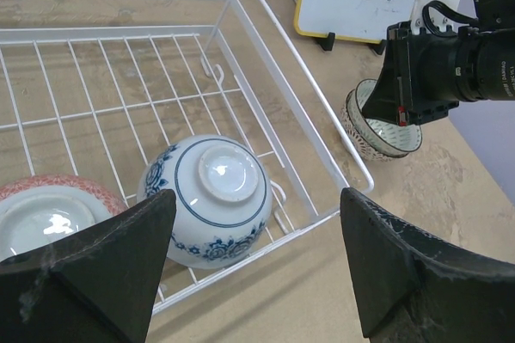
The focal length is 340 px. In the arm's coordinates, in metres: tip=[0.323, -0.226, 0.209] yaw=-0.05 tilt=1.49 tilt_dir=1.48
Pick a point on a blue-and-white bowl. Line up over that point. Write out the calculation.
Blue-and-white bowl: at (218, 181)
Where the gripper would land: (167, 291)
Offset right in the picture ≈ 0.007 m
Offset up in the picture ≈ 0.056 m
Picture right, in the arm's axes = (cos(yaw), sin(yaw)) = (cos(-0.05), sin(-0.05)) = (0.999, -0.050)
Picture up, in the arm's axes = (-sin(yaw), cos(yaw)) = (0.050, 0.999)
Move = offset right × picture right + offset up × picture up = 0.007 × (0.999, -0.050) + 0.056 × (0.050, 0.999) = (0.010, 0.056) m
New position = tip + move = (0.323, -0.226) + (0.010, 0.056) = (0.333, -0.170) m
Distance to move = √(0.010² + 0.056²) = 0.057 m
Lined up already (within 0.02 m)? 0.057 ≥ 0.02, so no
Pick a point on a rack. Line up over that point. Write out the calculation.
Rack: at (16, 41)
Where the gripper would land: (167, 291)
Offset right in the picture ≈ -0.174 m
Offset up in the picture ≈ 0.172 m
Picture right, in the arm's axes = (cos(yaw), sin(yaw)) = (cos(-0.05), sin(-0.05)) = (0.999, -0.050)
Picture up, in the arm's axes = (-sin(yaw), cos(yaw)) = (0.050, 0.999)
Move = offset right × picture right + offset up × picture up = -0.174 × (0.999, -0.050) + 0.172 × (0.050, 0.999) = (-0.165, 0.181) m
New position = tip + move = (0.323, -0.226) + (-0.165, 0.181) = (0.158, -0.045) m
Distance to move = √((-0.165)² + 0.181²) = 0.245 m
Lined up already (within 0.02 m)? 0.245 ≥ 0.02, so no
